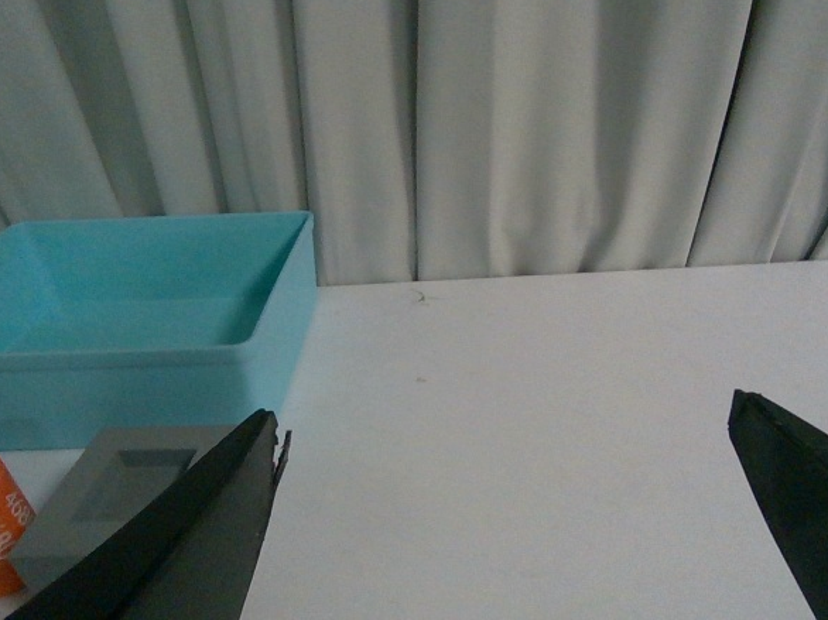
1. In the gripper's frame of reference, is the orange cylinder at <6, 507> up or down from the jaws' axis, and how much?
Down: 0.214 m.
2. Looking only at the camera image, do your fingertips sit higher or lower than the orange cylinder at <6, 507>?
Higher.
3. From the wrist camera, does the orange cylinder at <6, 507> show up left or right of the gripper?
Left.
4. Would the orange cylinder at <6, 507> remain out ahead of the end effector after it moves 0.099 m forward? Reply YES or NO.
YES.
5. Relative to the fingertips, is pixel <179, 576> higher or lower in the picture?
Lower.
